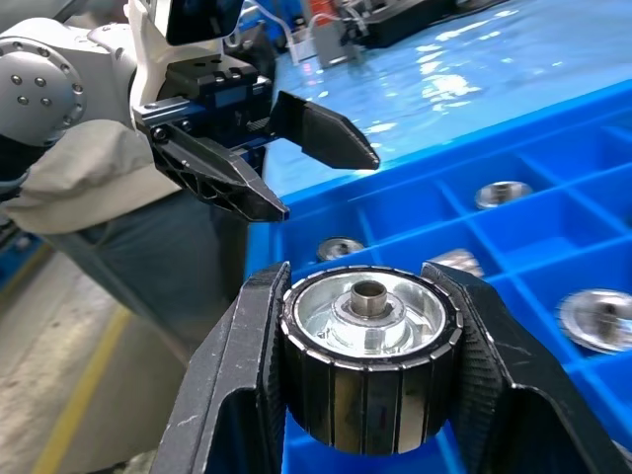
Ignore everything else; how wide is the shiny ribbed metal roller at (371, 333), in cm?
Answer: About 3.1 centimeters across.
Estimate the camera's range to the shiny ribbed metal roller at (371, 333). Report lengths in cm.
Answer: That's 7.0 centimeters.
